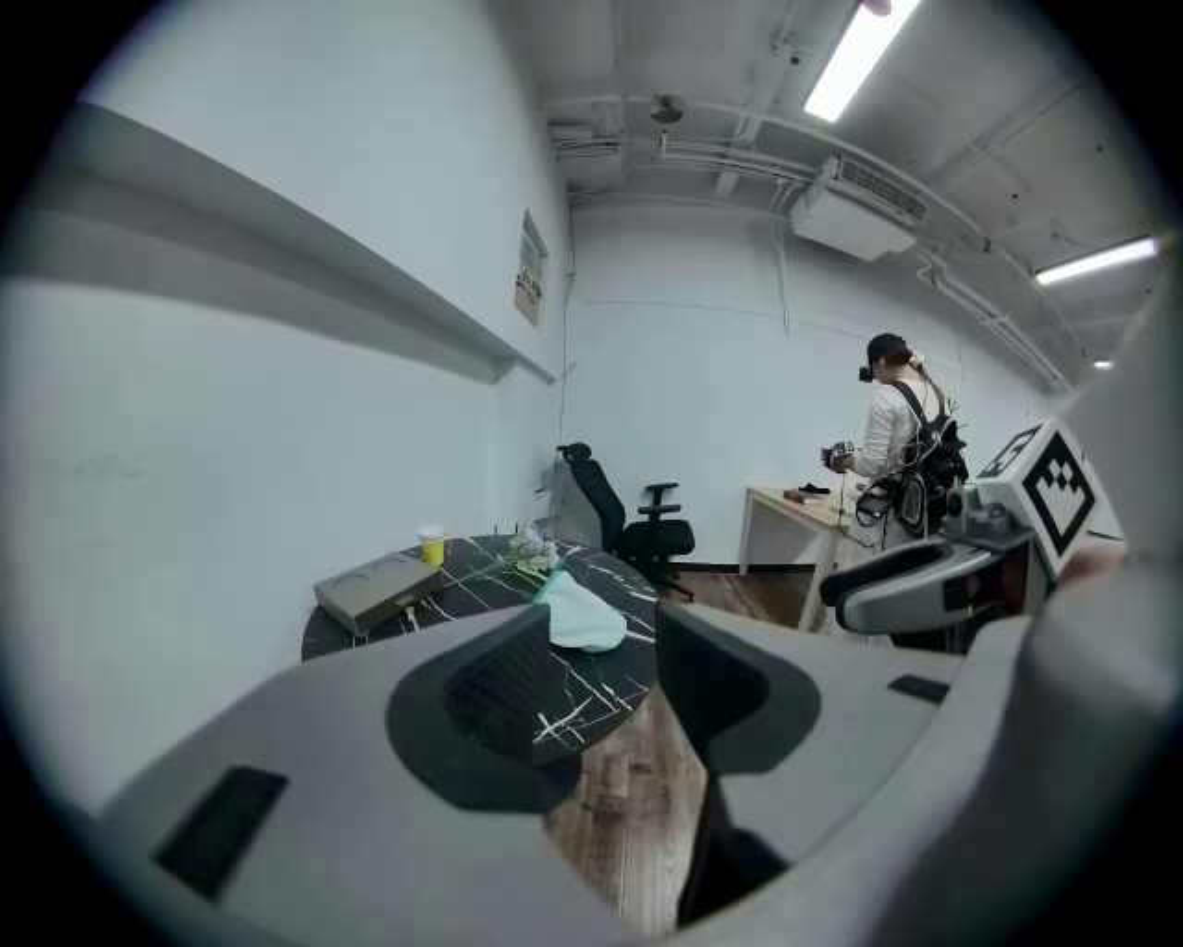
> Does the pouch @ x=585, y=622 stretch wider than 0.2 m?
nope
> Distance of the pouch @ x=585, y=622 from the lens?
46.0 cm
